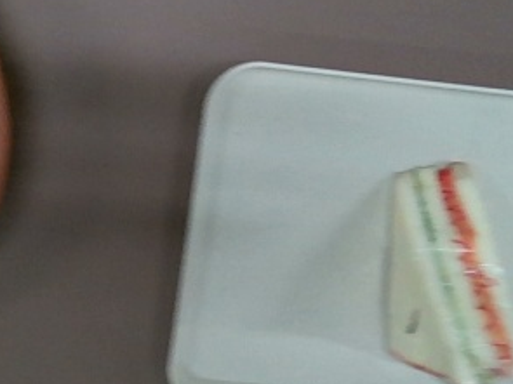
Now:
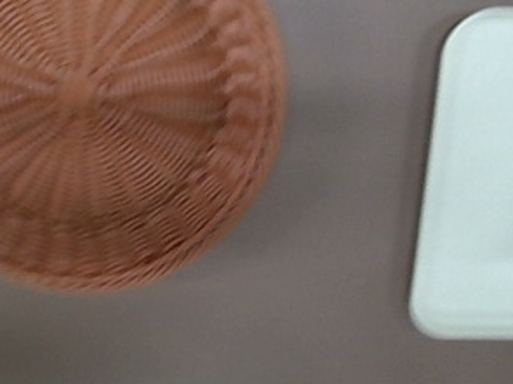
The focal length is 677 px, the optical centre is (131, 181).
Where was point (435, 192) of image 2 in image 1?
[199, 252]
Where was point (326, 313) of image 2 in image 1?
[82, 369]
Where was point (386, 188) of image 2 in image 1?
[147, 243]
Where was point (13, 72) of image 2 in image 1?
out of view
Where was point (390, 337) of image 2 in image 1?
out of view
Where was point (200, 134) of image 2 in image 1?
out of view
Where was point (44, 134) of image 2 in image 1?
out of view
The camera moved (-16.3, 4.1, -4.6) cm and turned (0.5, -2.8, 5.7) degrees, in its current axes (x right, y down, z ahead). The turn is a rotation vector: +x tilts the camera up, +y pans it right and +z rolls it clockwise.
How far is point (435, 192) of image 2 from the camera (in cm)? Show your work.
Same point in image 1: (199, 252)
Lens distortion: small
Corrected for the turn = (199, 252) rotated by (-0.5, 2.8, -5.7) degrees = (240, 250)
Shift in x = 240 − 435 = -195 px
Pixels from centre = 240 − 131 = 109 px
Depth = (focal length × move right − pixels from centre × move ahead) / shift = (677 × (-16.3) − 109 × (-4.6)) / (-195) = (-11035.1 − (-501.4)) / (-195) = -10533.7 / (-195) = 54.0 cm
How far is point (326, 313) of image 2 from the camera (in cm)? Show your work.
Same point in image 1: (82, 369)
Lens distortion: small
Corrected for the turn = (82, 369) rotated by (-0.5, 2.8, -5.7) degrees = (134, 377)
Shift in x = 134 − 326 = -192 px
Pixels from centre = 134 − 131 = 3 px
Depth = (focal length × move right − pixels from centre × move ahead) / shift = (677 × (-16.3) − 3 × (-4.6)) / (-192) = (-11035.1 − (-13.8)) / (-192) = -11021.3 / (-192) = 57.4 cm
